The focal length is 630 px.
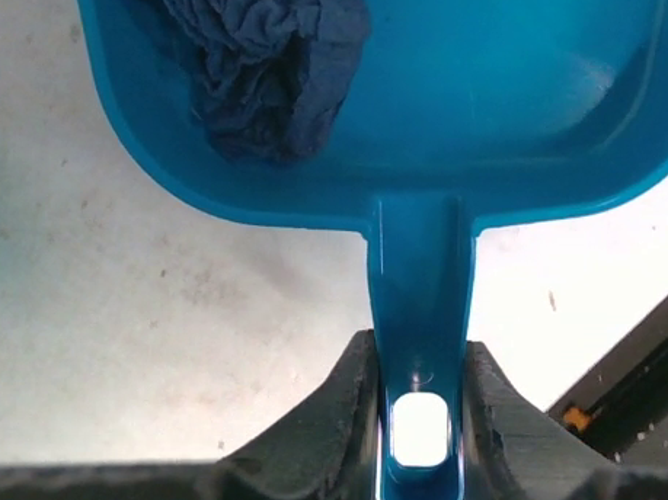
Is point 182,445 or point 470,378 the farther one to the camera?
point 182,445

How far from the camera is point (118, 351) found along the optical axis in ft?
0.656

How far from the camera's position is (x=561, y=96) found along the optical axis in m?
0.133

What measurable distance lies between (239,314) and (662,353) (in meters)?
0.131

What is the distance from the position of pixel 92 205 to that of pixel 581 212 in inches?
5.18

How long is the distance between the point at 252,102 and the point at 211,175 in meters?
0.017

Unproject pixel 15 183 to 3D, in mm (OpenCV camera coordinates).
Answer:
(-84, -17, 184)

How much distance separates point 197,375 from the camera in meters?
0.200

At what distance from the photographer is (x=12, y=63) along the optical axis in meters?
0.172

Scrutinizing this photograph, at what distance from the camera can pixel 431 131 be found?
0.138 metres

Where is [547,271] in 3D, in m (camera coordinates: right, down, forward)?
(0.061, 0.006, 0.172)

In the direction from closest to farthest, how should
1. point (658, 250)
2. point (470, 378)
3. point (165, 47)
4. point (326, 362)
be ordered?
point (470, 378) → point (165, 47) → point (658, 250) → point (326, 362)

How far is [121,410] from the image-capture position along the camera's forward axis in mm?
208

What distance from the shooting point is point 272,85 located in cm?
12.9

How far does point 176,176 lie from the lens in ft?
0.401

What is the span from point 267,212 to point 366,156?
3.0 cm

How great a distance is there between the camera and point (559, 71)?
132mm

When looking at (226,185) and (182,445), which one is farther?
(182,445)

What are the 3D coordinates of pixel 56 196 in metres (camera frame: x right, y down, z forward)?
(-0.074, -0.014, 0.184)

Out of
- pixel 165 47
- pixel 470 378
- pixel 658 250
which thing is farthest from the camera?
pixel 658 250

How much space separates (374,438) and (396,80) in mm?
81

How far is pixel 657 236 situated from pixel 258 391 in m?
0.128

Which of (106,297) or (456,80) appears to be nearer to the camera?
(456,80)
